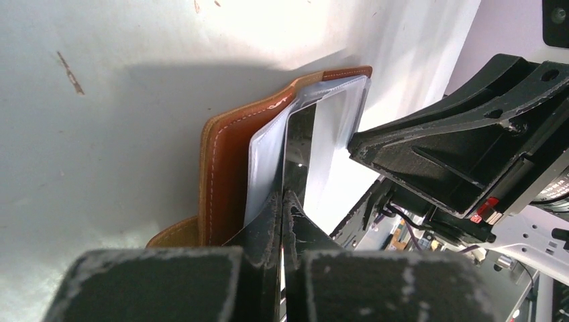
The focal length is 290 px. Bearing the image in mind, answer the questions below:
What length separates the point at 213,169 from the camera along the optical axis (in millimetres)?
103

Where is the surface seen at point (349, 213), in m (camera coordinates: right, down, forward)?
(0.082, 0.066, 0.369)

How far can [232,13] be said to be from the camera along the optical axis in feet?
0.324

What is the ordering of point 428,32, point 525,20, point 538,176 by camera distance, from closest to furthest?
point 538,176
point 428,32
point 525,20

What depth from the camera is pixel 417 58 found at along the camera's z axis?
317 mm

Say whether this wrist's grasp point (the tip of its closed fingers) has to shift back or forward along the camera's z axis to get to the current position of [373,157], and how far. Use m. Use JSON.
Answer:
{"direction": "forward", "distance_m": 0.032}

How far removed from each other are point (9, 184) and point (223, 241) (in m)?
0.073

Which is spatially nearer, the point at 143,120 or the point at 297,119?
the point at 143,120

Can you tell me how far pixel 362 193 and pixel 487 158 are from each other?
203 mm

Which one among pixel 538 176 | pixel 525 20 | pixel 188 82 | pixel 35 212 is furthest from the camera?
pixel 525 20

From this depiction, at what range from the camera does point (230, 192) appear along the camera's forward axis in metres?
0.115

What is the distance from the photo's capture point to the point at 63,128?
0.237 feet

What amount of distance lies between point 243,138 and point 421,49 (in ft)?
0.942

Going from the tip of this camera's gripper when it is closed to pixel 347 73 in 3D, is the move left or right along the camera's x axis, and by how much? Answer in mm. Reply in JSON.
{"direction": "right", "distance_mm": 39}

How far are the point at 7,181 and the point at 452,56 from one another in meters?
0.587

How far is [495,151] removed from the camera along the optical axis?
0.176 meters

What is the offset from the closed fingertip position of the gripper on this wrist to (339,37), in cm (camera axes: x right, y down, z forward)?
(3.2, -8.9, 1.4)

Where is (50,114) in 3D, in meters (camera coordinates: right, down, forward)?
(-0.057, -0.012, 0.069)

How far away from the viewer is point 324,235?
90mm

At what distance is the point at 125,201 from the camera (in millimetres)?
96

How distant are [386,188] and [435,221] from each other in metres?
0.084

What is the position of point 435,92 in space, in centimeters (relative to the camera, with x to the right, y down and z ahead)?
(26.6, -12.4, 50.8)

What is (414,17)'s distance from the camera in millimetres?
251

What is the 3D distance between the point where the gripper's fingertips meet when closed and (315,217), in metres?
0.114

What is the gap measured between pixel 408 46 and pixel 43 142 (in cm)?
29.1

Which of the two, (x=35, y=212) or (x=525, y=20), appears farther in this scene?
(x=525, y=20)

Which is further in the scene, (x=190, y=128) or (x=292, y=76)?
(x=292, y=76)
